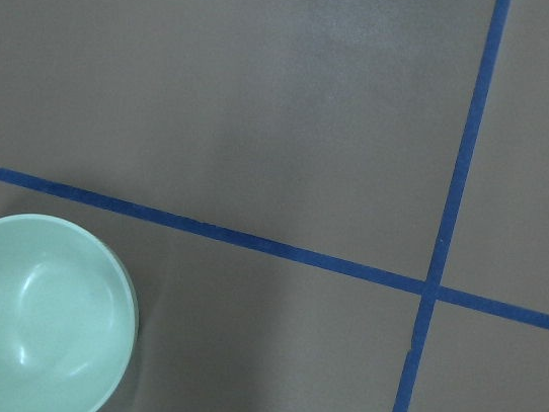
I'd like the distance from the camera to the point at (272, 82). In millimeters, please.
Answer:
Approx. 341 mm
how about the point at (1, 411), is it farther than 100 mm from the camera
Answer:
Yes
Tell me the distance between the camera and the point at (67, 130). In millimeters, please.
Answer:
Approx. 344 mm
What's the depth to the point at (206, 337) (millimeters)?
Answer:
Approx. 333 mm
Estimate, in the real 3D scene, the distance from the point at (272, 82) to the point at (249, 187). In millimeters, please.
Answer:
Approx. 79 mm
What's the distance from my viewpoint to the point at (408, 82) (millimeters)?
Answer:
Approx. 338 mm
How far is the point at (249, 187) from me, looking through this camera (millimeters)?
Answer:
Approx. 338 mm
